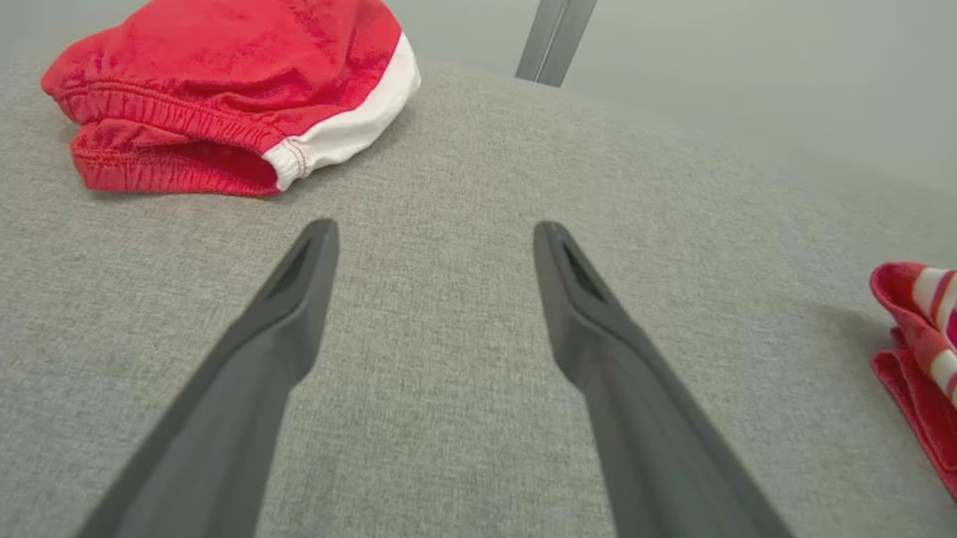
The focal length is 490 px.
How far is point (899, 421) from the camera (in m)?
0.20
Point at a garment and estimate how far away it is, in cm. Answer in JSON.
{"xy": [250, 78], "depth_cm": 23.5}
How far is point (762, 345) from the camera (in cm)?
22.1
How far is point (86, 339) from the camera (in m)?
0.17
